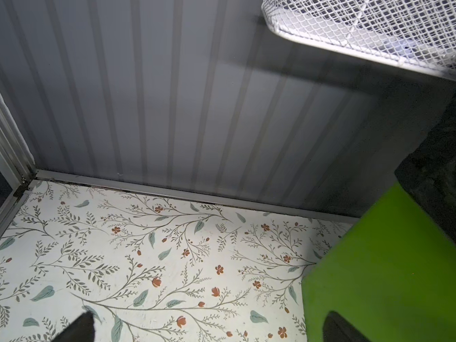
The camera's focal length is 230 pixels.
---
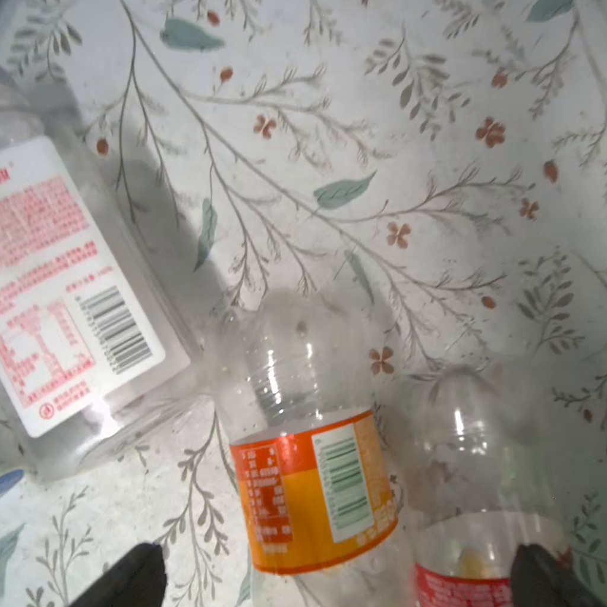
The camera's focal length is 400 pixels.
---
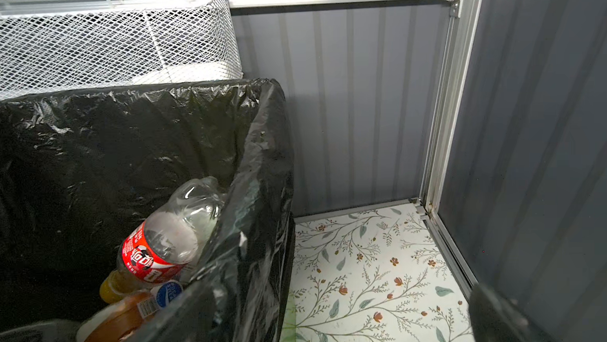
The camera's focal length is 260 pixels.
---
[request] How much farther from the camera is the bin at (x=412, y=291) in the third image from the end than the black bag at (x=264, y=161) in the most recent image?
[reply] 5.3 centimetres.
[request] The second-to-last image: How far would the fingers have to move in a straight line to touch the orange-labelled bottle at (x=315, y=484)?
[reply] 3.7 centimetres.
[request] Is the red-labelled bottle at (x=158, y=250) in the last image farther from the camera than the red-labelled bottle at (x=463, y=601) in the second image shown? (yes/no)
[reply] Yes.
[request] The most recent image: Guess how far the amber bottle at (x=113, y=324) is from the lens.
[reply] 23.4 centimetres.
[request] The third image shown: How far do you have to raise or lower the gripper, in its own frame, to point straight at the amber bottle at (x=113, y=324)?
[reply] 15.1 centimetres down.
